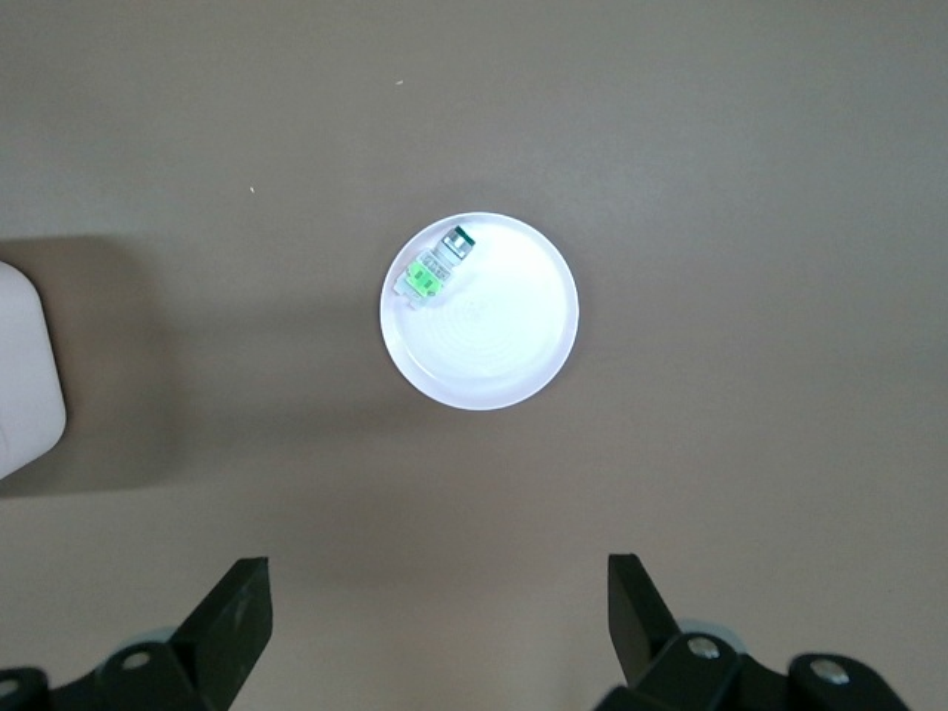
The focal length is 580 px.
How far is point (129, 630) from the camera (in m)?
0.622
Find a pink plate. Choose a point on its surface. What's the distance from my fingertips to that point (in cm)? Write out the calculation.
Where the fingertips would meet: pixel (439, 566), depth ≈ 16.4 cm
Pink plate: pixel (504, 348), depth ≈ 55.5 cm
Ahead = object depth - fingertip depth = 55.5 - 16.4 = 39.1 cm
Right of the fingertips ≈ 3.7 cm
Down from the fingertips ≈ -6.8 cm
Straight-line distance = sqrt(ahead^2 + right^2 + down^2) = sqrt(39.1^2 + 3.7^2 + (-6.8)^2) = 39.9 cm
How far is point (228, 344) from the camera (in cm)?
55.9
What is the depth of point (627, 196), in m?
0.528
